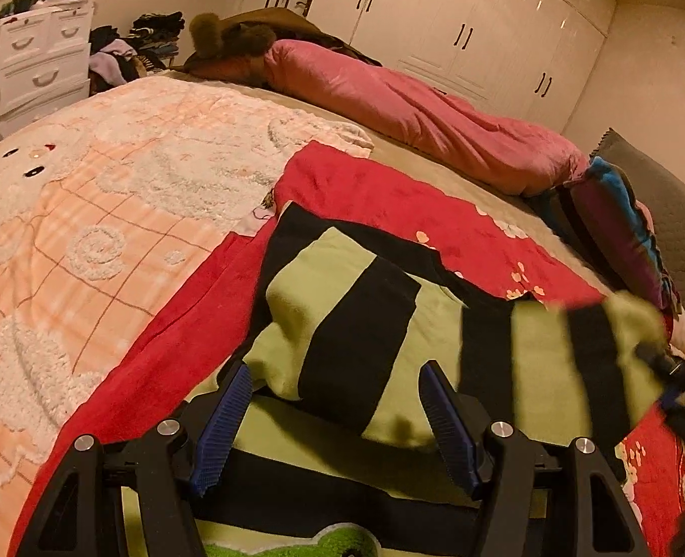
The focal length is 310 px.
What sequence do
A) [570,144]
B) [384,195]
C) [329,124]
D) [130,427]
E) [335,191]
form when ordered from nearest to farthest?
[130,427], [335,191], [384,195], [329,124], [570,144]

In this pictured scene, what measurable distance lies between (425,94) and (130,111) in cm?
70.4

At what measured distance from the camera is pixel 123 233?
22.3cm

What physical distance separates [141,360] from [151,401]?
0.088 feet

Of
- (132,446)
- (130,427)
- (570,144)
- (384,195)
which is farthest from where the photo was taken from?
(570,144)

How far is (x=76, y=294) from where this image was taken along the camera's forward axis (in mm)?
166

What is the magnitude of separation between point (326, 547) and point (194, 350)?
13.1cm

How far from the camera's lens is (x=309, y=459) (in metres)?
0.134

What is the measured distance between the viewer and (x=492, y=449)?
64 mm

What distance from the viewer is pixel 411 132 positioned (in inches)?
26.26

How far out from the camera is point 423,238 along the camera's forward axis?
36.1cm

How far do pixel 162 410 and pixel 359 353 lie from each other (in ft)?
0.346

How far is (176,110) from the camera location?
451mm

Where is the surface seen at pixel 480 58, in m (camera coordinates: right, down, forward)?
(1.107, -1.767, 1.826)

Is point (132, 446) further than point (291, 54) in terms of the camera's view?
No

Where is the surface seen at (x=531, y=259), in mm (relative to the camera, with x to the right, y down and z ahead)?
(307, -33, 435)

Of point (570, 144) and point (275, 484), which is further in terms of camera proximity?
point (570, 144)

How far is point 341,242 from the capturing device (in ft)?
0.658

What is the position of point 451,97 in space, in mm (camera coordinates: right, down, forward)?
(321, -532, 758)

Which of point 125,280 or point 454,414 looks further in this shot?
point 125,280

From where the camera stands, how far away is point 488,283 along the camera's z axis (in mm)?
342

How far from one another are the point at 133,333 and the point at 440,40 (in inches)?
104.46

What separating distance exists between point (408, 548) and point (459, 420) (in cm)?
11.4
